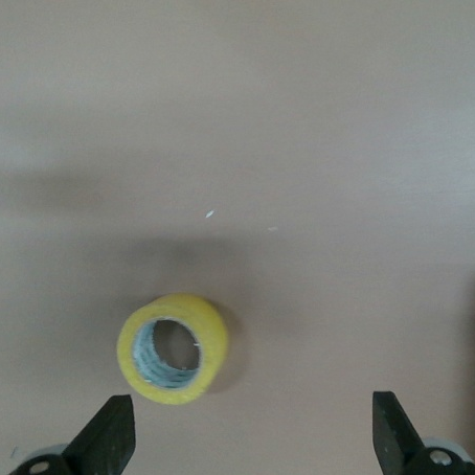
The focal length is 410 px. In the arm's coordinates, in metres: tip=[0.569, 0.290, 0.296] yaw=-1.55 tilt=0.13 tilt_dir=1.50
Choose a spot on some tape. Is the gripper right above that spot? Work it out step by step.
Tape: pixel (165, 384)
Going straight down, the gripper lands at: (302, 282)
Gap right in the picture ≈ -0.140 m
Gap up in the picture ≈ -0.102 m
Picture right, in the arm's axes = (cos(yaw), sin(yaw)) = (cos(-1.55), sin(-1.55)) = (0.021, -1.000)
Picture up, in the arm's axes = (-sin(yaw), cos(yaw)) = (1.000, 0.021)
Move = gap right × picture right + gap up × picture up = -0.140 × (0.021, -1.000) + (-0.102) × (1.000, 0.021) = (-0.105, 0.138) m
New position = tip + move = (0.569, 0.290) + (-0.105, 0.138) = (0.464, 0.428) m
Length of the move = √((-0.105)² + 0.138²) = 0.173 m
Lined up (within 0.02 m)? 0.173 ≥ 0.02, so no
